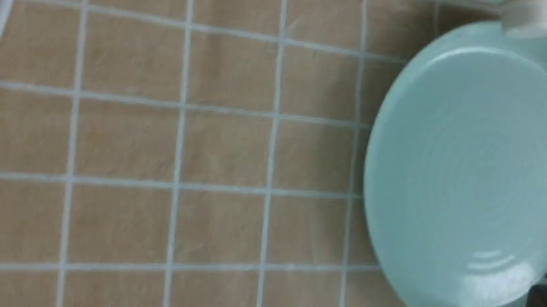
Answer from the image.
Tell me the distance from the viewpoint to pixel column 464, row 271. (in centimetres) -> 36 cm
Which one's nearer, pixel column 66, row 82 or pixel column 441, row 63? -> pixel column 66, row 82
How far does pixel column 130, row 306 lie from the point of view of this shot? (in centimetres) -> 30 cm
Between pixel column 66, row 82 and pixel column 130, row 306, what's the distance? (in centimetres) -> 11 cm
